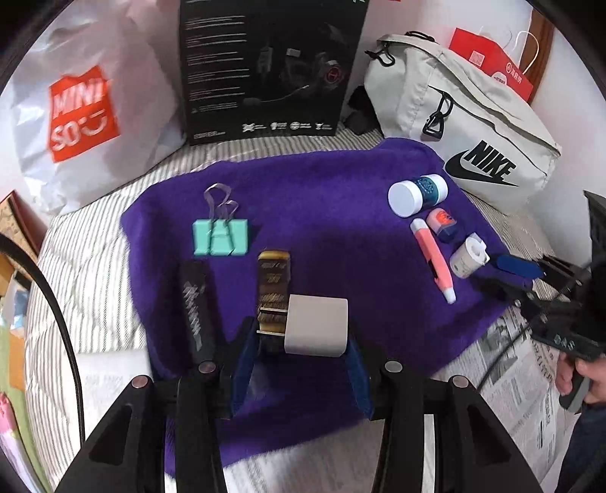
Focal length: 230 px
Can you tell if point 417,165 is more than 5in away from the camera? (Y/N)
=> Y.
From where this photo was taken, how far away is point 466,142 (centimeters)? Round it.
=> Roughly 22cm.
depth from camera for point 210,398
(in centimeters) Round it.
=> Roughly 6cm.
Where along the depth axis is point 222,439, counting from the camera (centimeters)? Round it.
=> Roughly 11cm.
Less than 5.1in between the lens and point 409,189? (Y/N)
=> N.
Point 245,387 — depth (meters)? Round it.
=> Roughly 0.08m.
